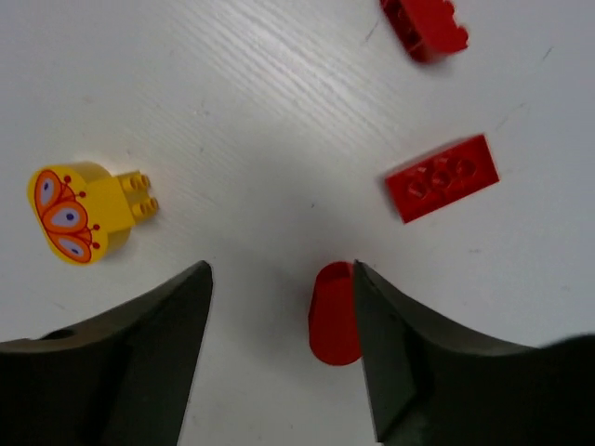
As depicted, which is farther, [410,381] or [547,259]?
[547,259]

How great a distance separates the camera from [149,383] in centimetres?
8.7

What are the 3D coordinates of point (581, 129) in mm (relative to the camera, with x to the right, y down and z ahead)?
(185, -64, 234)

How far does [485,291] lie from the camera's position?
263mm

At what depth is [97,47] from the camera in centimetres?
22.2

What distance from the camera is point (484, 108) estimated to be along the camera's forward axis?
0.231 meters

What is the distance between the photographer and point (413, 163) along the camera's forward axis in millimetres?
240

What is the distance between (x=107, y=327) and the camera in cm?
7.9

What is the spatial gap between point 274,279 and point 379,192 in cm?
9.5

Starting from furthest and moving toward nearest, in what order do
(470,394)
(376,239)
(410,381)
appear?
(376,239)
(410,381)
(470,394)

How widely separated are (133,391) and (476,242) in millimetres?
239

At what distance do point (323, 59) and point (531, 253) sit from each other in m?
0.196

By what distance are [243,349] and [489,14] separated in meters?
0.277

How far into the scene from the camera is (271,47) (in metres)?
0.222

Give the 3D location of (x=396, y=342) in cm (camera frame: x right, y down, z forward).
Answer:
(2.4, 2.8, 8.8)

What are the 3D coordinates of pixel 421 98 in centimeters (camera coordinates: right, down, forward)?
(7.8, -8.2, 23.0)

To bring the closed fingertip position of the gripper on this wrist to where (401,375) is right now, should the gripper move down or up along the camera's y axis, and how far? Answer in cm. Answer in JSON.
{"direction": "down", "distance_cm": 1.8}

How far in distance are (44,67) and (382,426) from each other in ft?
0.889

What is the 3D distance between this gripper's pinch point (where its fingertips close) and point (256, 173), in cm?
10.9

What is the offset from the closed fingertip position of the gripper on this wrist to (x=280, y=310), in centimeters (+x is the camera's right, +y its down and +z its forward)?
(-0.7, 4.4, 11.7)

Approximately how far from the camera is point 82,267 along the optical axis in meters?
0.259

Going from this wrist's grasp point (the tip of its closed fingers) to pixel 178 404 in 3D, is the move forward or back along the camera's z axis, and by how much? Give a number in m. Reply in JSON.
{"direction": "back", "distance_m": 0.041}

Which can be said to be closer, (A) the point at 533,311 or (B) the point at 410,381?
(B) the point at 410,381

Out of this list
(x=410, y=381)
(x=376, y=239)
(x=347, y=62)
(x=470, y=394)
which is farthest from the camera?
(x=376, y=239)

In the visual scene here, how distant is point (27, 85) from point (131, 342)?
0.233 meters

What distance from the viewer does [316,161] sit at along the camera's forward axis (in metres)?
0.240

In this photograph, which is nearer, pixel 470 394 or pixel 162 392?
pixel 470 394
